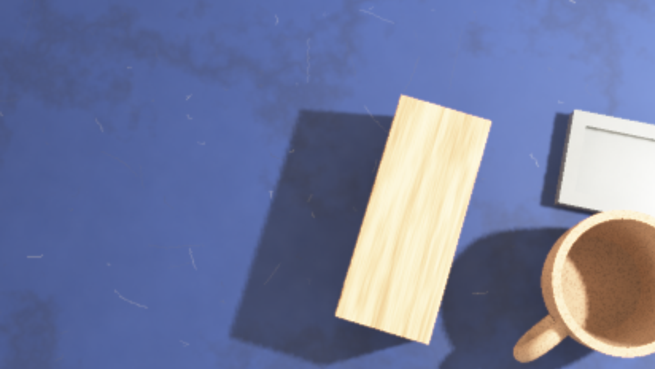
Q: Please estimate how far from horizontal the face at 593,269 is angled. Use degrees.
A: 0
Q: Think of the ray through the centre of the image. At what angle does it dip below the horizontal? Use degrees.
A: 84
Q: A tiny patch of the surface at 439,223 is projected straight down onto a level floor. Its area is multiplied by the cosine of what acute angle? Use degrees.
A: 0
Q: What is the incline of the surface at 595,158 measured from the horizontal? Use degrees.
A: 0
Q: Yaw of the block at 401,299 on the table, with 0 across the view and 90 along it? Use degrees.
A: 73
